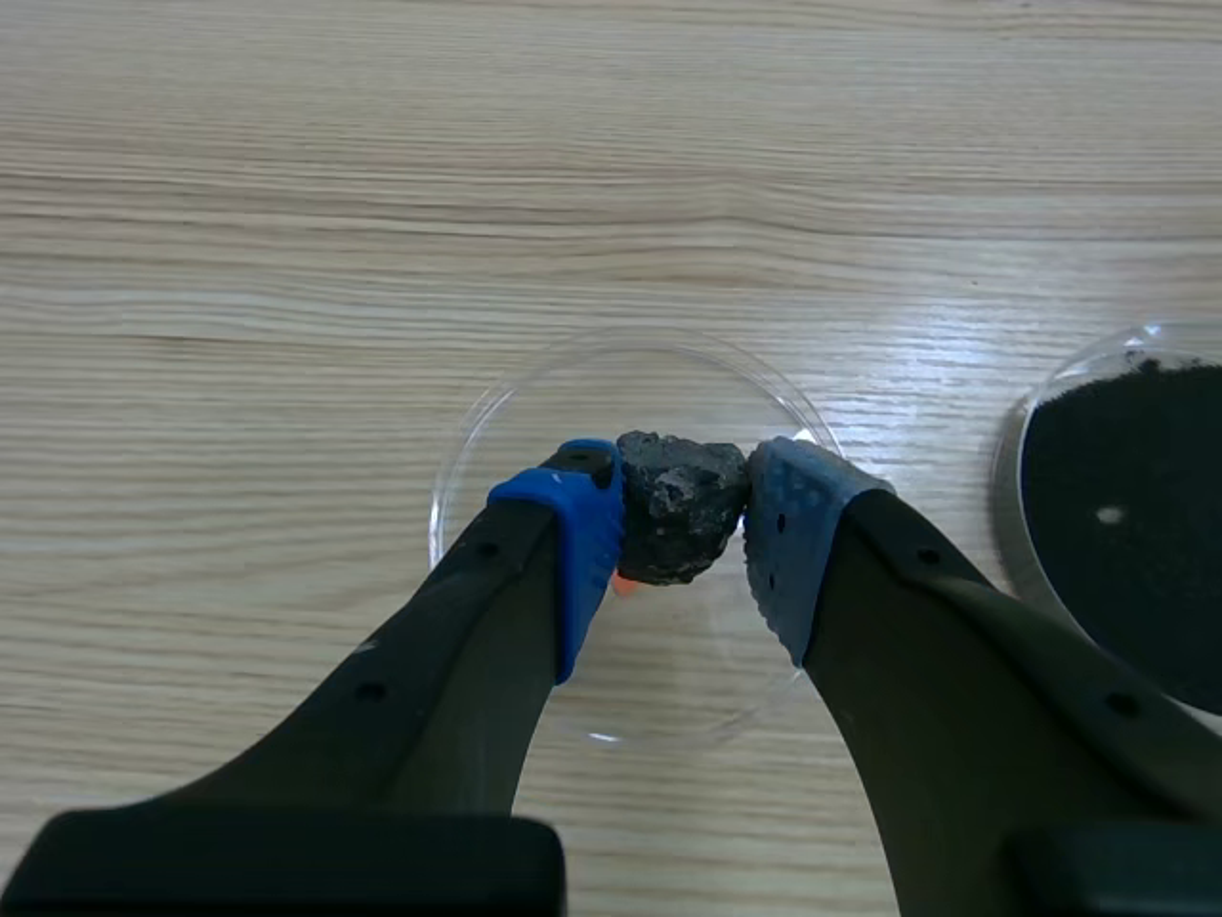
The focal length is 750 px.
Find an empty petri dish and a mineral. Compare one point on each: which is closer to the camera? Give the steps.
Empty petri dish: pixel (503, 425), depth: about 18.2 cm
Mineral: pixel (680, 503), depth: about 14.5 cm
Compare the depths: 14.5 < 18.2
Closer: mineral
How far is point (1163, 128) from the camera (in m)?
0.209
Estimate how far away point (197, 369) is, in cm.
18.8
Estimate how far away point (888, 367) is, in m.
0.187
